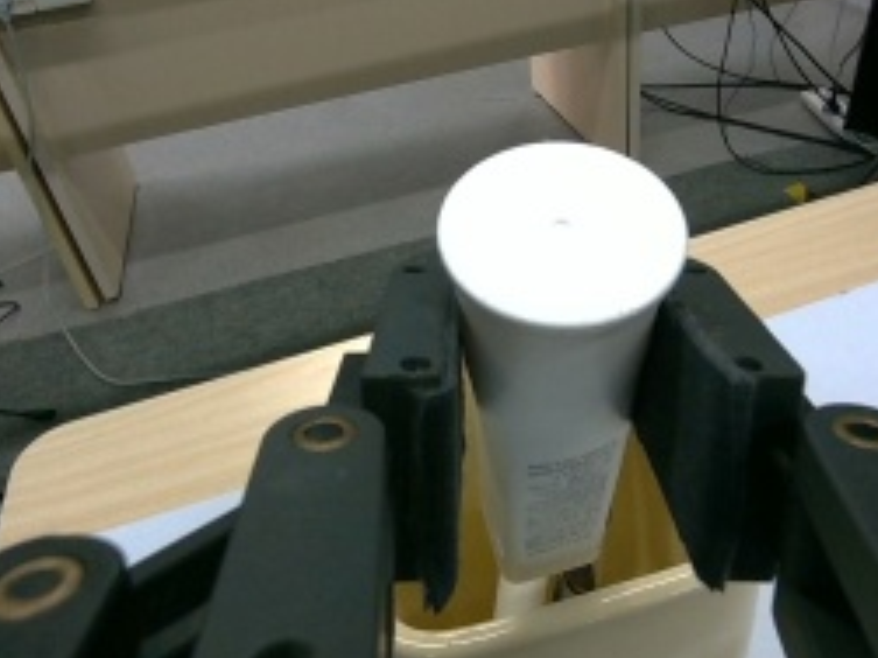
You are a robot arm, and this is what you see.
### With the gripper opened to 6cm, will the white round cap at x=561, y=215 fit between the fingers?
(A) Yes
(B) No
(A)

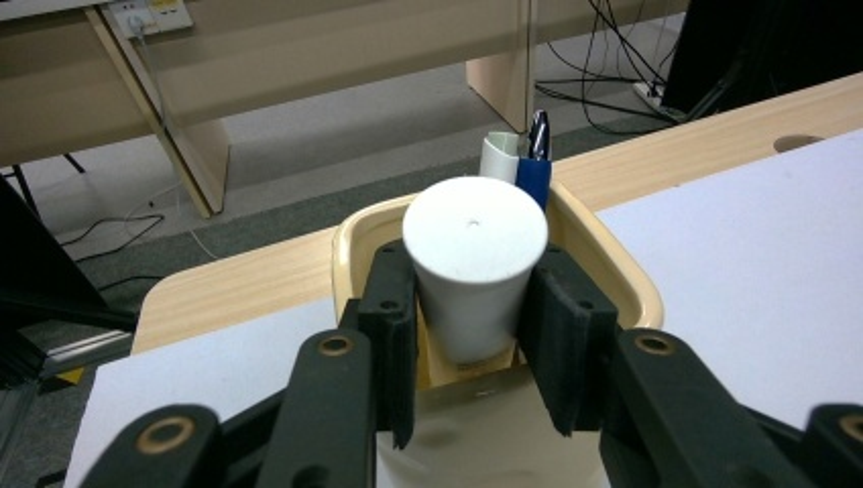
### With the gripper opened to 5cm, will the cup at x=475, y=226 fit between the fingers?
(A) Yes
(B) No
(A)

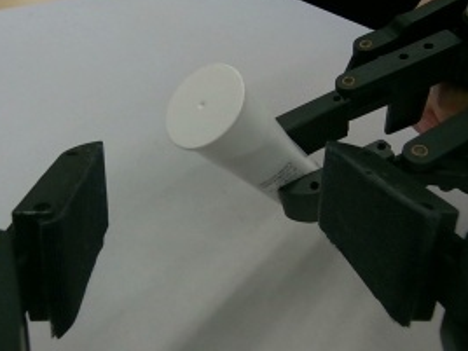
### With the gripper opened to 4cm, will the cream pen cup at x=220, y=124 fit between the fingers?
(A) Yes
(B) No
(A)

